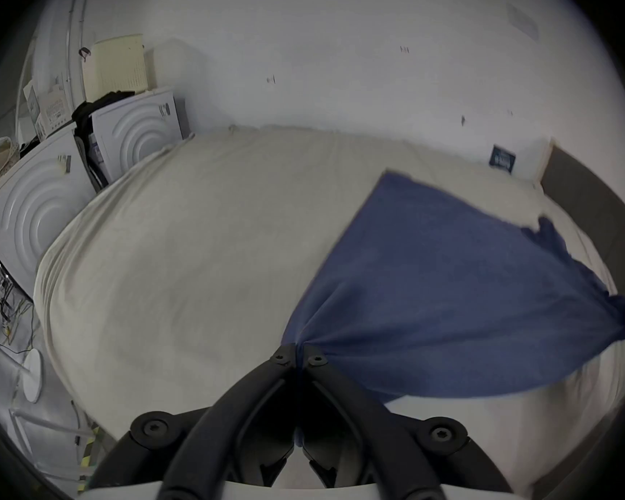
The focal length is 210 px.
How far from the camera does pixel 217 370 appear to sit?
161 mm

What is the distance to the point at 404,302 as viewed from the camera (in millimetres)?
216

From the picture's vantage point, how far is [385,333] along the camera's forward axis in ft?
0.623

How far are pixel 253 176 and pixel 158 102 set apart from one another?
1.006 meters

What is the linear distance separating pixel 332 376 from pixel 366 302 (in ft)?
0.485

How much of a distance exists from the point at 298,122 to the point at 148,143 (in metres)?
0.827

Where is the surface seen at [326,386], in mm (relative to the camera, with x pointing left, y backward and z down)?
(-6, -68, 52)

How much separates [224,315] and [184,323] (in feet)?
0.165

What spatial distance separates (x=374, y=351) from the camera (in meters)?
0.181

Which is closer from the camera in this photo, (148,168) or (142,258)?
(142,258)

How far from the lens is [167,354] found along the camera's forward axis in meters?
0.165

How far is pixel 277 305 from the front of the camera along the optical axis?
0.216 metres

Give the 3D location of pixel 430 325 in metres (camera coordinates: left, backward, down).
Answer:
(-0.133, -0.198, 0.083)

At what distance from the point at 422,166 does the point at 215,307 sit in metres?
0.643

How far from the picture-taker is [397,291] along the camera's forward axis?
0.225 meters

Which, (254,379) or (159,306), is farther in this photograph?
(159,306)

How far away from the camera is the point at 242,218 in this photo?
32.5 centimetres

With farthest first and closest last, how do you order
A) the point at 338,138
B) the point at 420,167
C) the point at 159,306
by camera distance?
the point at 338,138 → the point at 420,167 → the point at 159,306

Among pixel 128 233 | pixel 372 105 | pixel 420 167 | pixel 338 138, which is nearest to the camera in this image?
pixel 128 233

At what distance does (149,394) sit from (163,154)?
0.879m

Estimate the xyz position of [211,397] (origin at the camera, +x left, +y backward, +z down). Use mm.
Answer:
(91, -143, 136)

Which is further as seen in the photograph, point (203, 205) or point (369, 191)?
point (369, 191)

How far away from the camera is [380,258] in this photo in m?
0.261
